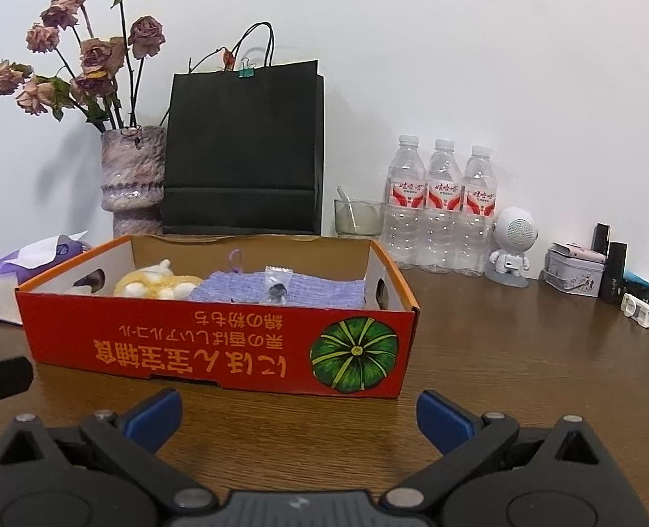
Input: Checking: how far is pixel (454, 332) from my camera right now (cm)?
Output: 37.2
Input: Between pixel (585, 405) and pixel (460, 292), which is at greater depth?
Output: pixel (460, 292)
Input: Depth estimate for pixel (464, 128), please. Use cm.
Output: 58.8
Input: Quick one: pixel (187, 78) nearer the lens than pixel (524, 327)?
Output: No.
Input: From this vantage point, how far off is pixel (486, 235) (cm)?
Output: 58.1
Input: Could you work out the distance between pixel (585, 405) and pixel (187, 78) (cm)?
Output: 68.2
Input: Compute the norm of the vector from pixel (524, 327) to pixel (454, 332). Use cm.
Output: 11.0
